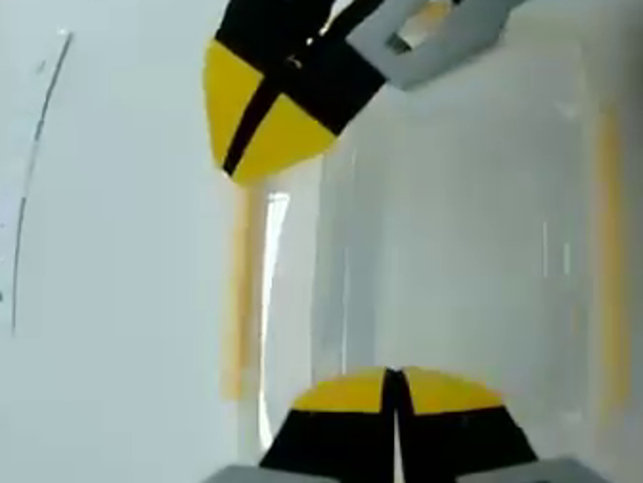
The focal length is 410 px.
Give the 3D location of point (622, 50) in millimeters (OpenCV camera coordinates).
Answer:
(187, -115, 180)

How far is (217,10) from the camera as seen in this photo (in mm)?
262

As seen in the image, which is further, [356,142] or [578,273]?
[356,142]

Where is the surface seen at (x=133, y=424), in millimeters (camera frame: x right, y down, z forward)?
(-136, 131, 242)

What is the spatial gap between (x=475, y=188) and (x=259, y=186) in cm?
12.2

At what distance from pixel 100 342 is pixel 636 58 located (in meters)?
0.410

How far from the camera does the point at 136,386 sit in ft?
0.797

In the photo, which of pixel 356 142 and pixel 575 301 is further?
pixel 356 142

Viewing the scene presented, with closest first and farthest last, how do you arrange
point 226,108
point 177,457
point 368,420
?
point 368,420, point 226,108, point 177,457

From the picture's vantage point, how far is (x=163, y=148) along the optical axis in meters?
0.256

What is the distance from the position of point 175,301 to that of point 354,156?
5.57 inches

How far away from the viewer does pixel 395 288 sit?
8.11 inches

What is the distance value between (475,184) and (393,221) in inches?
1.89

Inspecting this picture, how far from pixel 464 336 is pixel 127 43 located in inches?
13.05

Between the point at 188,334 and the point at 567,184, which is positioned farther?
the point at 188,334

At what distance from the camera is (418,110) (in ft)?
0.698

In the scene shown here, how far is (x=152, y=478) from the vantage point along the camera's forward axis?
0.235 m

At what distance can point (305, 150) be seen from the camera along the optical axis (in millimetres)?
116

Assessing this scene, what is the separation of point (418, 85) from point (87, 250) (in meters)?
0.270

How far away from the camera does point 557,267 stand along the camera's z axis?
184 mm

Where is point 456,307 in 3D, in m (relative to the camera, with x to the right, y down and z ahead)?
(0.067, 0.035, 0.196)

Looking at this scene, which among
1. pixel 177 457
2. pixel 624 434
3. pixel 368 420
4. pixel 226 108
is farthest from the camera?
pixel 177 457

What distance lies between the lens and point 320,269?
21.8cm
